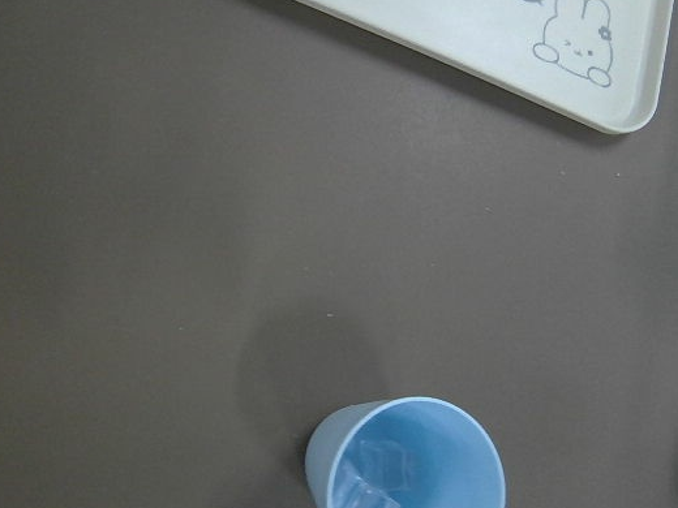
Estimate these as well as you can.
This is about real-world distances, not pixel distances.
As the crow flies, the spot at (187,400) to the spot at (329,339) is 3.1 in.
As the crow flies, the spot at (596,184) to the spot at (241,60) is 9.2 in.
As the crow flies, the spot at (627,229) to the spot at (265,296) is 9.4 in.
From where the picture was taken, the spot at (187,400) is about 11.8 in away.
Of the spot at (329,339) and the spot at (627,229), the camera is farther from the spot at (627,229).
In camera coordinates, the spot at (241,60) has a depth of 13.3 in.
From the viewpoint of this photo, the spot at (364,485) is 12.0 in away.
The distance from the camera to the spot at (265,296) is 12.6 in.
